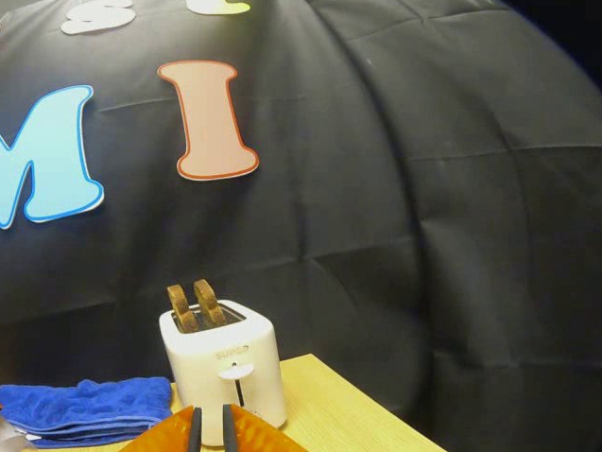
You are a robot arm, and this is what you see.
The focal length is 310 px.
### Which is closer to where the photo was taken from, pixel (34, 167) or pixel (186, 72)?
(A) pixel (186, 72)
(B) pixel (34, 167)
(B) pixel (34, 167)

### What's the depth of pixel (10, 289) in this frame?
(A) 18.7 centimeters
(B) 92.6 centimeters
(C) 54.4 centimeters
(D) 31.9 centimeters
(D) 31.9 centimeters

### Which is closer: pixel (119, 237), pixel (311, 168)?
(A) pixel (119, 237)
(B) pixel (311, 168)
(A) pixel (119, 237)

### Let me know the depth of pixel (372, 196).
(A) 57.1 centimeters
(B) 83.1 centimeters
(A) 57.1 centimeters

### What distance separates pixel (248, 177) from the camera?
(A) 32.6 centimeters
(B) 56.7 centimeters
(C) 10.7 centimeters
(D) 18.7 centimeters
(B) 56.7 centimeters

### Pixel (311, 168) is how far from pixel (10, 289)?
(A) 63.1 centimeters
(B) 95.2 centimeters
(A) 63.1 centimeters

